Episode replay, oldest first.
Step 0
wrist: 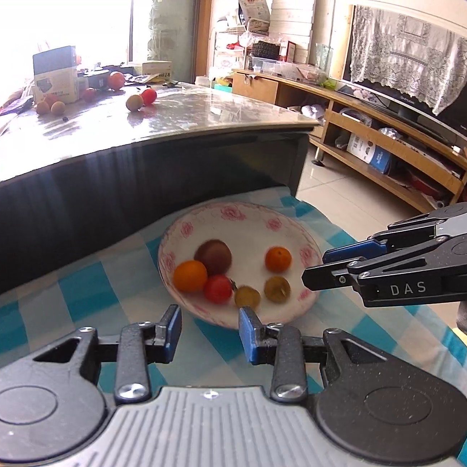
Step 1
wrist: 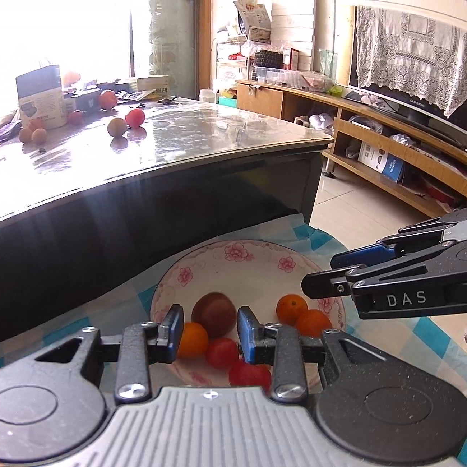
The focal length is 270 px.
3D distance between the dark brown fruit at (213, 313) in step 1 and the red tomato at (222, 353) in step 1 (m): 0.035
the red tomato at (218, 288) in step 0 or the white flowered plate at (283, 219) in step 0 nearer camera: red tomato
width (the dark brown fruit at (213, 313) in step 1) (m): 0.039
